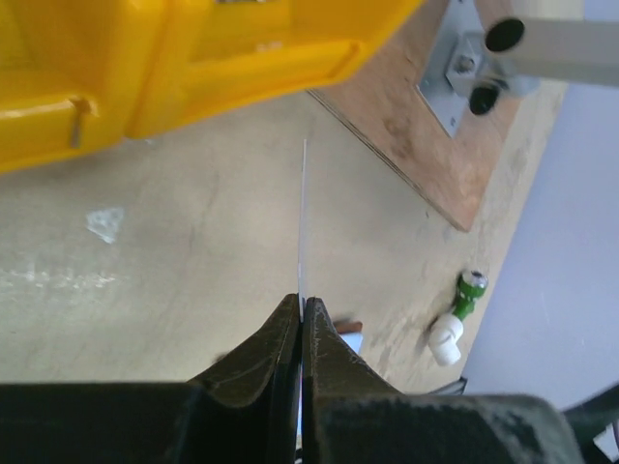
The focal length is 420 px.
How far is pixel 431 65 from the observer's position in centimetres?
33.3

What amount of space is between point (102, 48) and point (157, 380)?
19.0cm

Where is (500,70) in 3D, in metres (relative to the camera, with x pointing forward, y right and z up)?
(0.320, 0.151, 0.128)

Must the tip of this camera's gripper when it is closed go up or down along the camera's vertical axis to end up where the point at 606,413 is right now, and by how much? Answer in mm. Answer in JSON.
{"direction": "down", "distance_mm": 116}

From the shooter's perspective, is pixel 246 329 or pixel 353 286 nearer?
pixel 246 329

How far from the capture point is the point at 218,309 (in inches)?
10.14

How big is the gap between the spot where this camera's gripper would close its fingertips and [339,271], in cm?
20.4

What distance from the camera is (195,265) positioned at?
0.234 metres

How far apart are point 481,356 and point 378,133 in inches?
25.86

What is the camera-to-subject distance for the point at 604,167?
0.731m

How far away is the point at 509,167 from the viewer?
63.4 centimetres

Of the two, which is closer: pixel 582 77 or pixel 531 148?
pixel 582 77

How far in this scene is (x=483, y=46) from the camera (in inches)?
12.05

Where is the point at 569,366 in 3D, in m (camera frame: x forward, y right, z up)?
(0.715, 0.464, -0.241)

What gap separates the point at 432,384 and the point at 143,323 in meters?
0.573

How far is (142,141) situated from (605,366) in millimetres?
809

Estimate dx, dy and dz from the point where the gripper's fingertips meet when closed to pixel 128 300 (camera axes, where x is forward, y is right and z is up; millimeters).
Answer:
(61, -88, -8)

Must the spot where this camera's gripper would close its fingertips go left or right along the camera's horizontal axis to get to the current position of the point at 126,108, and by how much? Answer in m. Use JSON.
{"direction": "left", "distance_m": 0.052}

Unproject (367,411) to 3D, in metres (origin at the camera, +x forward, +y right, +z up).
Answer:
(0.031, 0.004, -0.014)

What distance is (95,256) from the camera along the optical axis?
190 mm

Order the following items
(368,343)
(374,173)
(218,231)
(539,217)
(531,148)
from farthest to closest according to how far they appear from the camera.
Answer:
(539,217), (531,148), (368,343), (374,173), (218,231)

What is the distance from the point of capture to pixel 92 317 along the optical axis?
198 mm

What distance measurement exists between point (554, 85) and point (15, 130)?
0.818 metres

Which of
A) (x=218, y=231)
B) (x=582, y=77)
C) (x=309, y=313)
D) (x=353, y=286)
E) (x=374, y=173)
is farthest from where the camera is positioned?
(x=353, y=286)

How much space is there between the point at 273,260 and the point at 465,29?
26.1 centimetres

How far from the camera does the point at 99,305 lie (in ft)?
0.652

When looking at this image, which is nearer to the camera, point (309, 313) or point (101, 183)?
point (309, 313)
